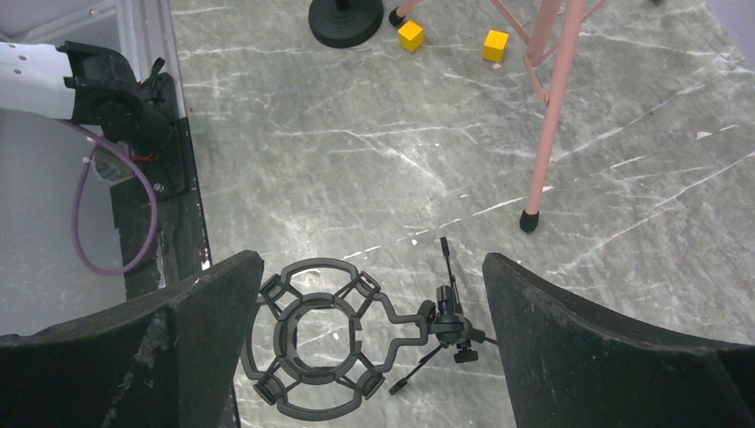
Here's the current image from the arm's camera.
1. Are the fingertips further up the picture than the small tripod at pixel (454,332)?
Yes.
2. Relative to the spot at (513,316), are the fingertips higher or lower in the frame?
Higher.
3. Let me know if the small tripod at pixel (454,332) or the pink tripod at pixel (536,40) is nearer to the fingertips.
The small tripod.
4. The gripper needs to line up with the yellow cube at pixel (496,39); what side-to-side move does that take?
Right 14.6 cm.
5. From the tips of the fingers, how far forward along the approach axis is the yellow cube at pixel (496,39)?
About 40.1 cm.
